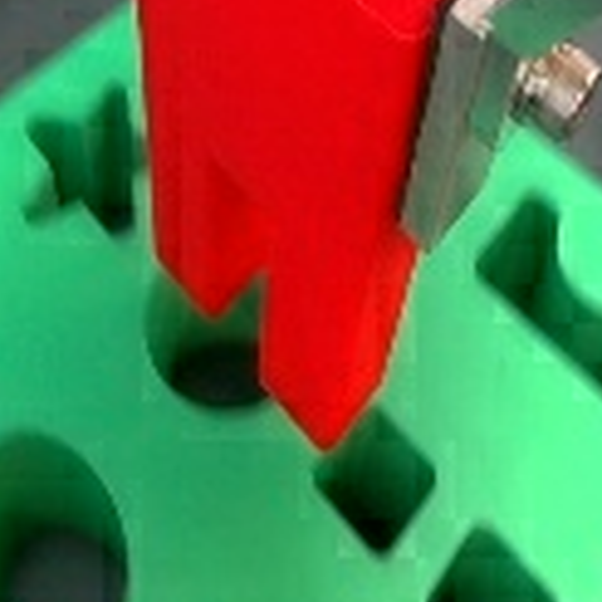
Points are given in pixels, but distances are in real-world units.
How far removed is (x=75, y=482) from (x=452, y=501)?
0.110m

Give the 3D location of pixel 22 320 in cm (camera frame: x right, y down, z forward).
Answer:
(-8.7, 0.5, 23.4)

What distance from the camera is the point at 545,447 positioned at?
0.746ft

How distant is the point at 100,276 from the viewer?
0.243 meters

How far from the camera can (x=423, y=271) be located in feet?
0.827

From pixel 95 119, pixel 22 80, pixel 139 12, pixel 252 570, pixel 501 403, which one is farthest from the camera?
pixel 22 80

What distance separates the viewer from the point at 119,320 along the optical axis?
23.7 cm

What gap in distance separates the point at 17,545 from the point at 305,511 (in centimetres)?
10.2

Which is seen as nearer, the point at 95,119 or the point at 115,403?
the point at 115,403

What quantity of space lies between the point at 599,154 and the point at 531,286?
96 millimetres

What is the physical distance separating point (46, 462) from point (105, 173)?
100 millimetres

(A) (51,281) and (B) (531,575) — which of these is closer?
(B) (531,575)

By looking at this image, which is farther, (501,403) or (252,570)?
(501,403)

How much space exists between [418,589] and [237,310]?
0.105 meters

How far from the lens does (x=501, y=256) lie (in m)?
0.280

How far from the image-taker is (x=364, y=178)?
0.428 ft

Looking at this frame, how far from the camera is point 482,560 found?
22.6 cm

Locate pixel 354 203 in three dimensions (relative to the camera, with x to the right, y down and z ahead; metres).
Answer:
(0.009, -0.013, 0.136)

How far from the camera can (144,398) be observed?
225 millimetres

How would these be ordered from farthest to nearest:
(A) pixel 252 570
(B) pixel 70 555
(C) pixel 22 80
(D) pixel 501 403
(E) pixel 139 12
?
(C) pixel 22 80 > (B) pixel 70 555 > (D) pixel 501 403 > (A) pixel 252 570 > (E) pixel 139 12

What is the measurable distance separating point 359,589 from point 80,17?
0.874 feet

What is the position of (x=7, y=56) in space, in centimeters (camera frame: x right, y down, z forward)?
(-14.3, -8.9, 35.8)

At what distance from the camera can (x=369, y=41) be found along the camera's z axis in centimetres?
11.3
